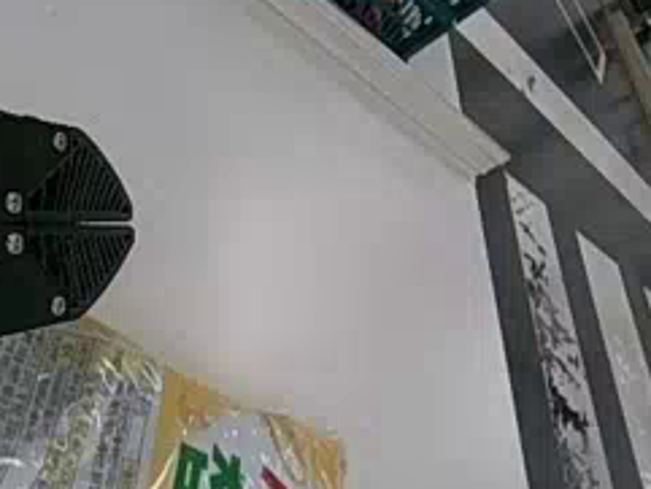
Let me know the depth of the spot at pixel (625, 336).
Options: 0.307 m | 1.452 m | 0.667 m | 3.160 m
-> 3.160 m
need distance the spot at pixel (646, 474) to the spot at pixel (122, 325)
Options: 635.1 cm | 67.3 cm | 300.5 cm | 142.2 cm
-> 300.5 cm
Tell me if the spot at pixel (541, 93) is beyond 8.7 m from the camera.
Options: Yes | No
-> No
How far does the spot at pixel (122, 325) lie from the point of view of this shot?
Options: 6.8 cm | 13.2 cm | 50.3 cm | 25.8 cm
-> 25.8 cm
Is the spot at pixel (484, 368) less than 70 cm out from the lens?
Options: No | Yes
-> Yes
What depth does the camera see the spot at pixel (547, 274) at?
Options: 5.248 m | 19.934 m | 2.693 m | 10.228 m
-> 2.693 m
